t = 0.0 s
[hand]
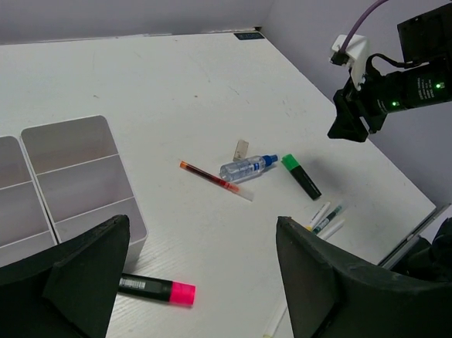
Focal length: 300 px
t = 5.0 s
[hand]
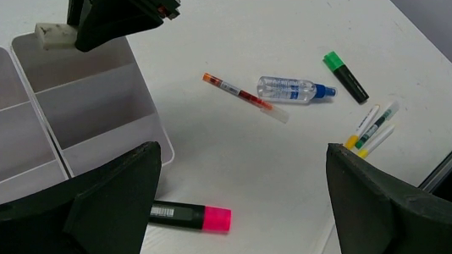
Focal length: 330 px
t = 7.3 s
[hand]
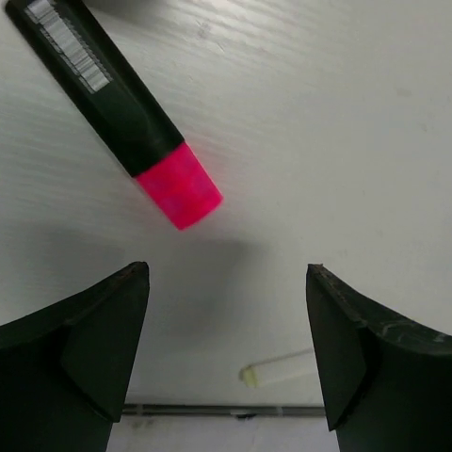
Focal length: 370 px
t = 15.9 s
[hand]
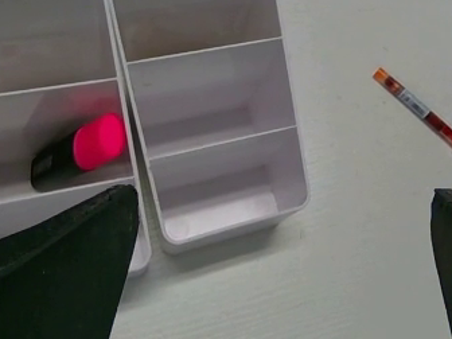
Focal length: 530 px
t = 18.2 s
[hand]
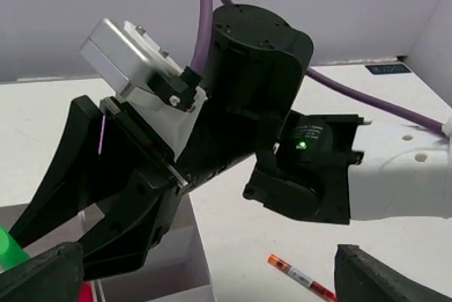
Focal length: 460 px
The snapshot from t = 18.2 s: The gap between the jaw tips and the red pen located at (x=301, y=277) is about 40 centimeters.
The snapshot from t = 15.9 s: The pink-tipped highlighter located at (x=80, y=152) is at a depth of 30 centimeters.
